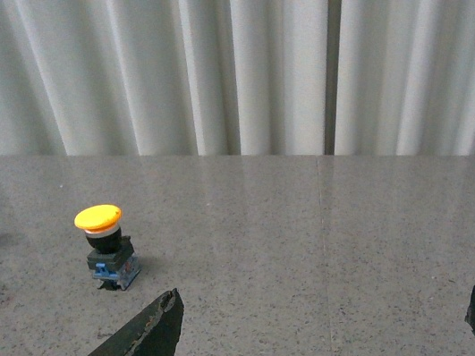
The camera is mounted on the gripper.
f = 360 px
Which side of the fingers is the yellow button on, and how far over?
17.8 cm to the left

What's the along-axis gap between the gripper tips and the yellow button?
20.0 cm

